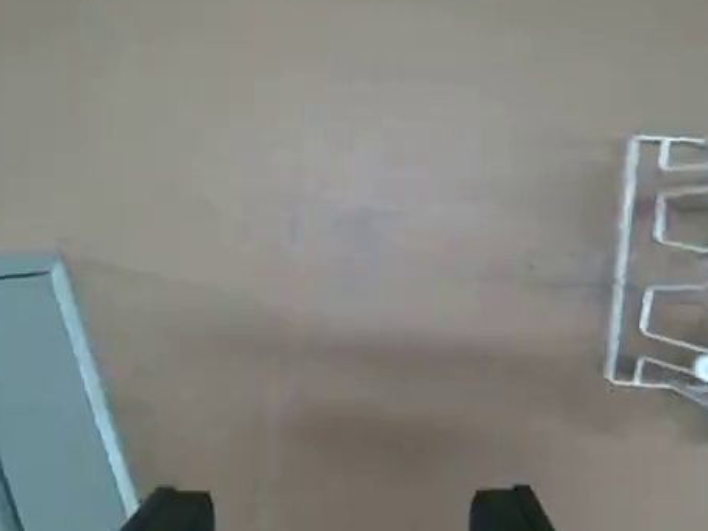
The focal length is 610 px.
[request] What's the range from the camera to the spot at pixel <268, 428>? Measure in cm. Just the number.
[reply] 57
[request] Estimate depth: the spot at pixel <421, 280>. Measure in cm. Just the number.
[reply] 56
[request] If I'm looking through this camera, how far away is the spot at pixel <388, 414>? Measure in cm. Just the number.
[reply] 56
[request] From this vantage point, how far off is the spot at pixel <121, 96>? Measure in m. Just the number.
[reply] 0.57
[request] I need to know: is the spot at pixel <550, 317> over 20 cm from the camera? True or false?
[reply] True.
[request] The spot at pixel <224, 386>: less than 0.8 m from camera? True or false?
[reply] True.
